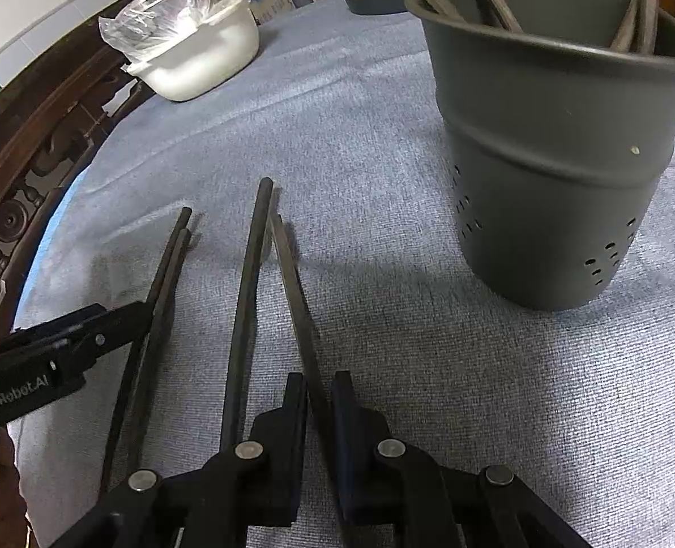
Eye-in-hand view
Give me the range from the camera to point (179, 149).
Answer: About 28.8 cm.
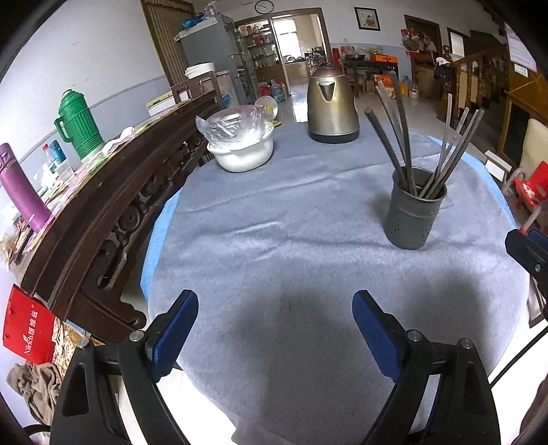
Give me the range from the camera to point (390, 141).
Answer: About 49.4 cm.
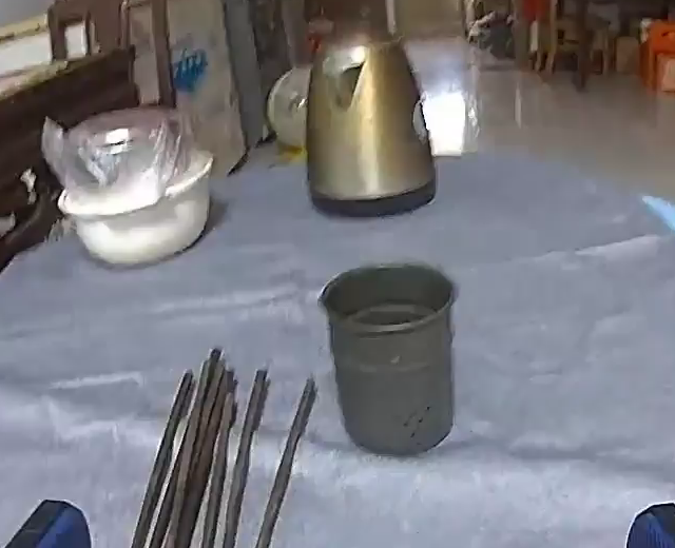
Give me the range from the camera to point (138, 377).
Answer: About 51.0 cm.
